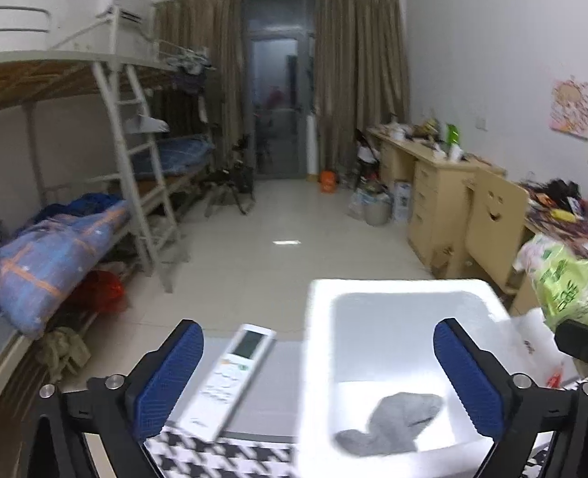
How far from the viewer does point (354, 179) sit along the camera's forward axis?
3.173 meters

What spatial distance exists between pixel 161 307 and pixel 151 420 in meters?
1.714

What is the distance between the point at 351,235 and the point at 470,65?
5.931 feet

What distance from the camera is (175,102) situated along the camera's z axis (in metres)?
3.177

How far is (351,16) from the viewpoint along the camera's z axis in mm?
2646

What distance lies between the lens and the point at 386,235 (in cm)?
228.1

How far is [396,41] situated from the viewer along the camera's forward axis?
2.777 m

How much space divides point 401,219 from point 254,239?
1318 mm

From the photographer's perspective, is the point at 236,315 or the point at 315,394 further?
the point at 236,315

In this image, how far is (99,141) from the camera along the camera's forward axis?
2280 millimetres

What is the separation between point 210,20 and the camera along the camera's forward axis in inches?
105.60

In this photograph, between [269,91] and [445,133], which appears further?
[269,91]

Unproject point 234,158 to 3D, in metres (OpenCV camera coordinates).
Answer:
(-0.676, -0.897, 3.029)

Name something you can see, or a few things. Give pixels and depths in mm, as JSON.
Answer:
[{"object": "white foam box", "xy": [408, 292], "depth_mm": 232}]

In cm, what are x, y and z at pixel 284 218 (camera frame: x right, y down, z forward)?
(-9.1, -19.3, 265.1)

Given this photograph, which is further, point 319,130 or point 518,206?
point 319,130

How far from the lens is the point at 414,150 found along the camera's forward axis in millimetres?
1934

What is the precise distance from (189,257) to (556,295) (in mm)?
2198
